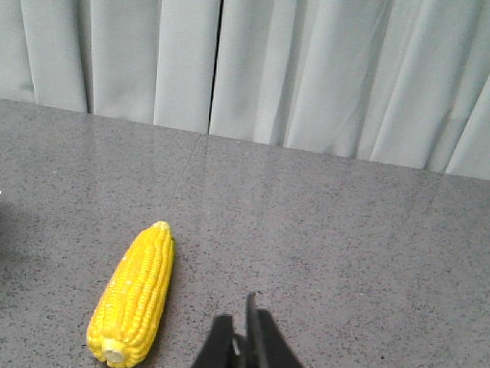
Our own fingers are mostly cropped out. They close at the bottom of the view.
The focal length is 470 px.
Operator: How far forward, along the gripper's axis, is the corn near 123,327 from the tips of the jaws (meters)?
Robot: 0.207 m forward.
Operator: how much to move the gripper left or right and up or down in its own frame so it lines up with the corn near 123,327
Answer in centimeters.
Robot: Move the gripper 8.8 cm left and 12.9 cm down.
